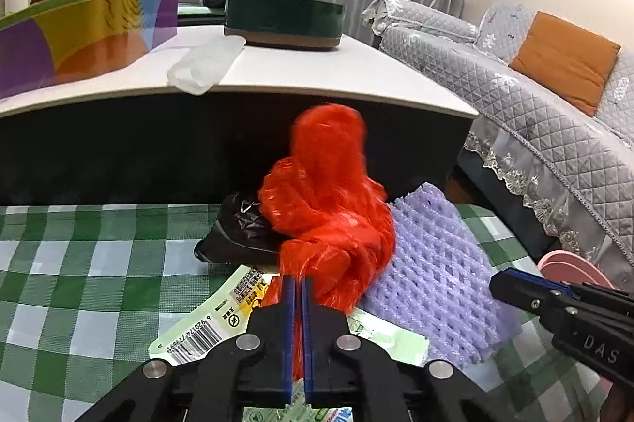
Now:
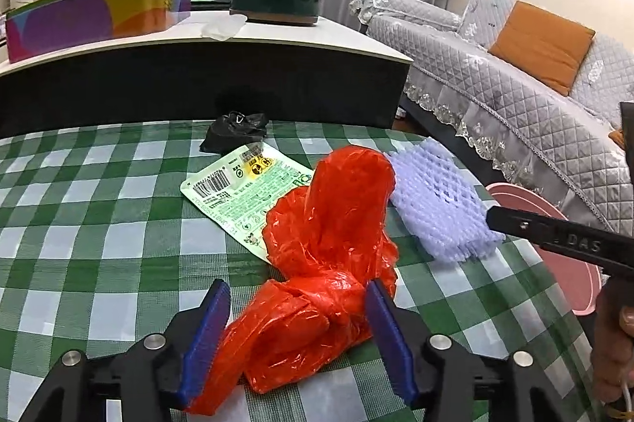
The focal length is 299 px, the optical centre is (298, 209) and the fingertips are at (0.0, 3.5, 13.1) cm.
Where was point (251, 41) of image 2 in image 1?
[245, 90]
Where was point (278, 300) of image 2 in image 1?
out of view
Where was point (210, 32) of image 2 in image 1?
[179, 76]
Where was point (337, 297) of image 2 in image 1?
out of view
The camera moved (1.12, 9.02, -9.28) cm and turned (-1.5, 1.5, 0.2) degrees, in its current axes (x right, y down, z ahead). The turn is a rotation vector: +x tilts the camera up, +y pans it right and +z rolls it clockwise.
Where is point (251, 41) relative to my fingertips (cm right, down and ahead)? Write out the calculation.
Match in image 1: (245, 90)
Lens distortion: too large to triangulate
Estimated depth ≈ 26.5 cm
Right of the camera ≈ -4.8 cm
Down from the camera ≈ -17.0 cm
Offset = (right, down, depth) - fingertips = (-4.8, -17.0, 26.5) - (0.0, 3.5, 13.1) = (-4.8, -20.5, 13.4) cm
Between the fingers? no
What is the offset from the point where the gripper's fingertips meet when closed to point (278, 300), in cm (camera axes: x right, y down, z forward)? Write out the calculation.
Match in image 1: out of view, so can't triangulate
Estimated depth ≈ 11.7 cm
Right of the camera = (x - centre x) * depth / focal length = (278 - 298) * 11.7 / 299 = -0.8 cm
Down from the camera = (y - centre y) * depth / focal length = (300 - 209) * 11.7 / 299 = 3.6 cm
Offset = (right, down, depth) - fingertips = (-0.8, 3.6, 11.7) - (0.0, 3.5, 13.1) = (-0.8, 0.1, -1.4) cm
Between the fingers? yes
